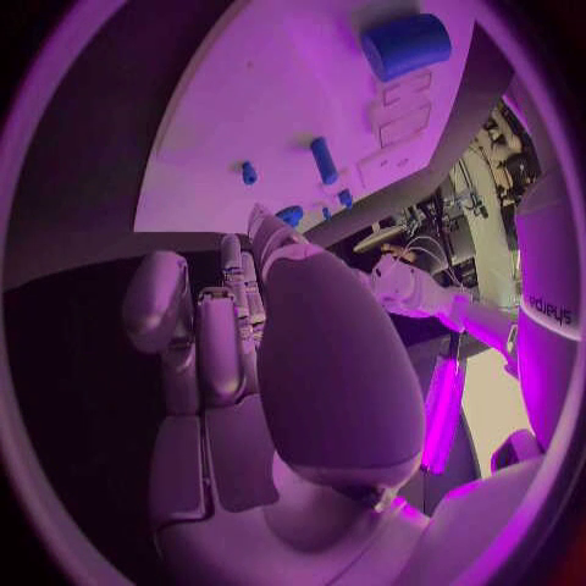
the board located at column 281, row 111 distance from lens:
103 mm
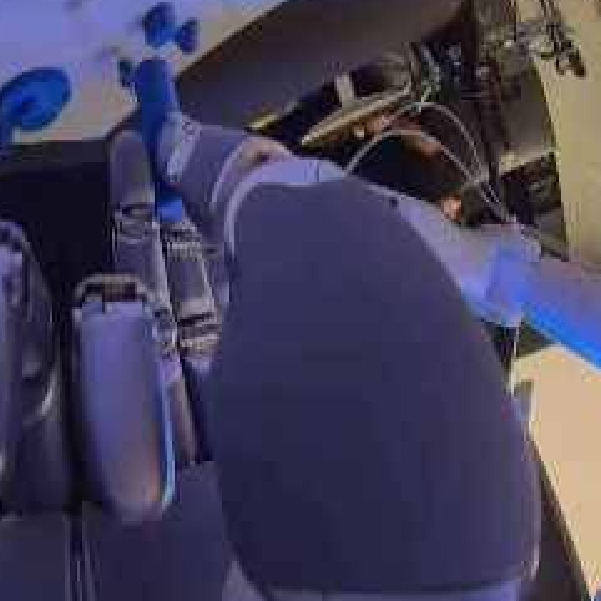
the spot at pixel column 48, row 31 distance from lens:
139 mm
